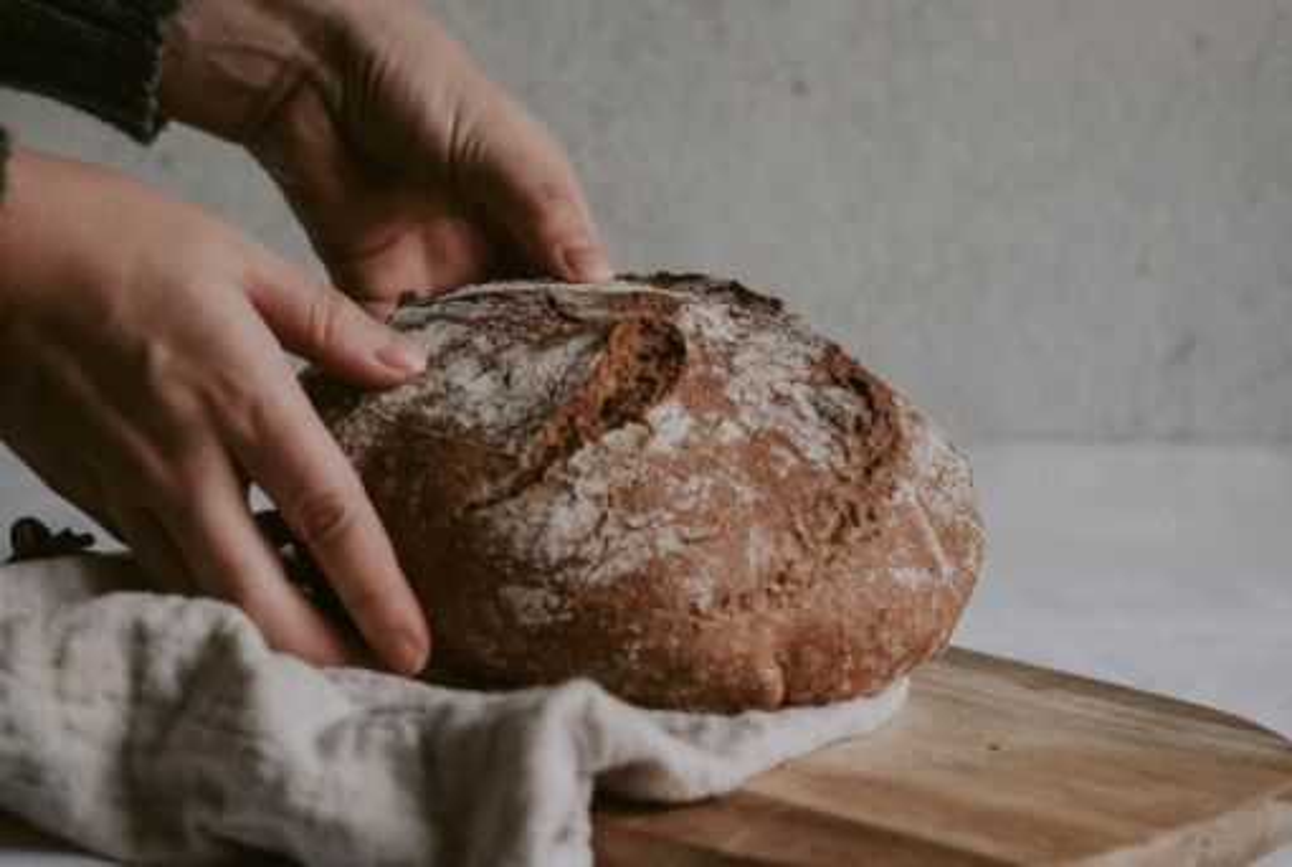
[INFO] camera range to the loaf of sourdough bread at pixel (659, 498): 80 cm
